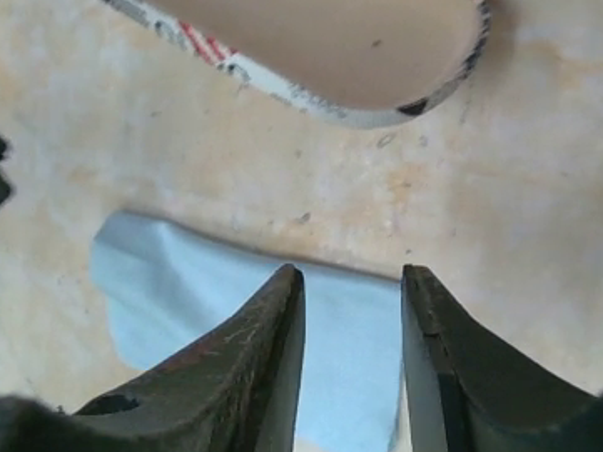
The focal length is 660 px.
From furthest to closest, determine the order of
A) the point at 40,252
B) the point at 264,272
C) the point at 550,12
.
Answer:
the point at 40,252 > the point at 264,272 > the point at 550,12

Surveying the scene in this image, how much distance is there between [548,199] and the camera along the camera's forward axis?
182mm

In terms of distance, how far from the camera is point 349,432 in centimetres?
23.2

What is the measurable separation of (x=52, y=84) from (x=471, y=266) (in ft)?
0.675

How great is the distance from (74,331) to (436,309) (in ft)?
0.783

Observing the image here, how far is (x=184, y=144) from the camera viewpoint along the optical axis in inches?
10.22

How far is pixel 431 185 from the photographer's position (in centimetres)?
20.3

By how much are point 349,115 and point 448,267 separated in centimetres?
6.8

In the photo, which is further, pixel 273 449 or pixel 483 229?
pixel 483 229

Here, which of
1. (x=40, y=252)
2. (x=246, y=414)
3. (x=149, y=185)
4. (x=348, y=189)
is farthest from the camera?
(x=40, y=252)

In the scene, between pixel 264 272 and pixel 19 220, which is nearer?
pixel 264 272

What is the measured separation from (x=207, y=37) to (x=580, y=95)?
0.104 meters

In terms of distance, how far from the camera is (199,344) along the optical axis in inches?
3.97

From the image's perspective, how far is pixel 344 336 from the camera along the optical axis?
0.228 m

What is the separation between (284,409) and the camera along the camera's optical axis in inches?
4.29

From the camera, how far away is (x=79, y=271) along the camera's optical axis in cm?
30.4

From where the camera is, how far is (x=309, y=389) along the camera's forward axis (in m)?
0.239

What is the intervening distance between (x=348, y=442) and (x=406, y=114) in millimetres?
127

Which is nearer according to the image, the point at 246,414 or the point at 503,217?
the point at 246,414

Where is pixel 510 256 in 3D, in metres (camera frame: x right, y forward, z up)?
(0.062, 0.191, -0.009)

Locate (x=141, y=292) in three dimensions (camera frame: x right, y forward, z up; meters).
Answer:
(-0.066, 0.283, -0.027)

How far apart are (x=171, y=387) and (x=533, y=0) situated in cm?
15.0

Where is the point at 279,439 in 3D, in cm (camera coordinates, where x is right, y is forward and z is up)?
(-0.3, 10.3, -3.3)
